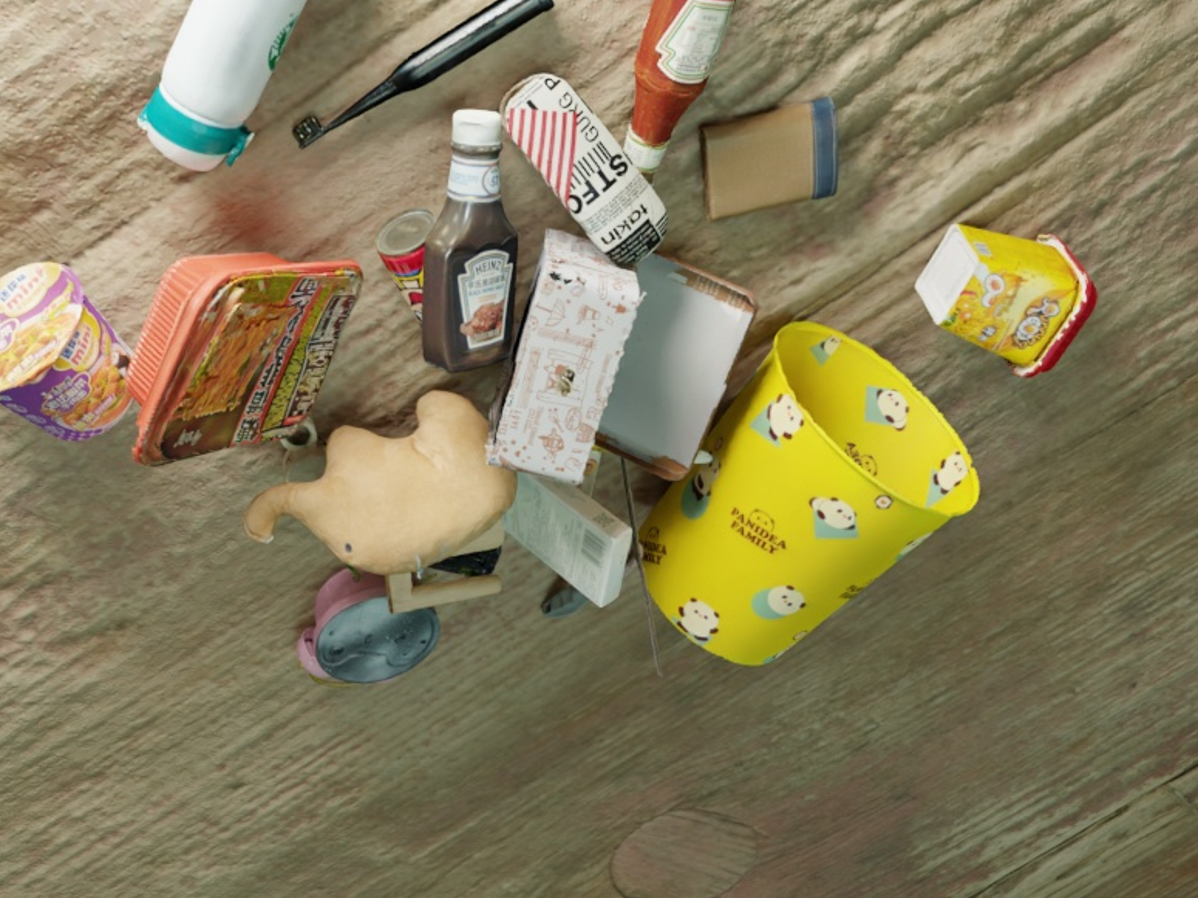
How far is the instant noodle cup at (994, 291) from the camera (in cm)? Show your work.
Edge pixels: (937, 246), (1078, 332)
Physical size ~ 15.2 cm
Size in pixels = sqrt((1078 - 937)**2 + (332 - 246)**2) = 165 px
Focal length ~ 1420 px
Depth = focal length * physical size / size in pixels = 1420 * 15.2 / 165 = 130.8 cm
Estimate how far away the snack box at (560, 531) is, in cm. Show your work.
Edge pixels: (515, 492), (624, 574)
Physical size ~ 12.2 cm
Size in pixels = sqrt((624 - 515)**2 + (574 - 492)**2) = 136 px
Depth = focal length * physical size / size in pixels = 1420 * 12.2 / 136 = 127.4 cm
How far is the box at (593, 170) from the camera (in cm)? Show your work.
Edge pixels: (519, 83), (652, 251)
Physical size ~ 16.5 cm
Size in pixels = sqrt((652 - 519)**2 + (251 - 83)**2) = 214 px
Depth = focal length * physical size / size in pixels = 1420 * 16.5 / 214 = 109.5 cm
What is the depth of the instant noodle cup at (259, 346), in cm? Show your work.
Edge pixels: (135, 347), (337, 346)
Physical size ~ 15.0 cm
Size in pixels = sqrt((337 - 135)**2 + (347 - 346)**2) = 202 px
Depth = focal length * physical size / size in pixels = 1420 * 15.0 / 202 = 105.4 cm
